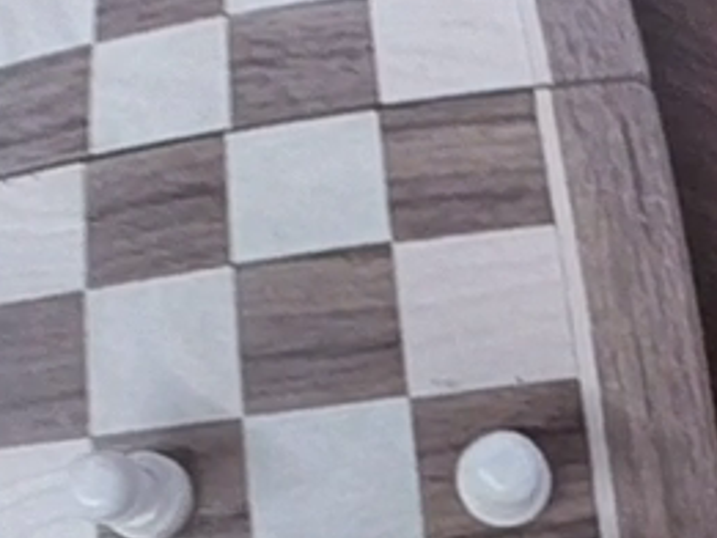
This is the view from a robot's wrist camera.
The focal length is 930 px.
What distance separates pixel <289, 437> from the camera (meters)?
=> I'd estimate 0.166 m.
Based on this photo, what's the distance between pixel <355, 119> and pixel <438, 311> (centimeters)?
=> Looks like 4.3 cm.
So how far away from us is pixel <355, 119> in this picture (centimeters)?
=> Its depth is about 18.4 cm.
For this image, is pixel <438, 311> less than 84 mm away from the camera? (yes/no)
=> No
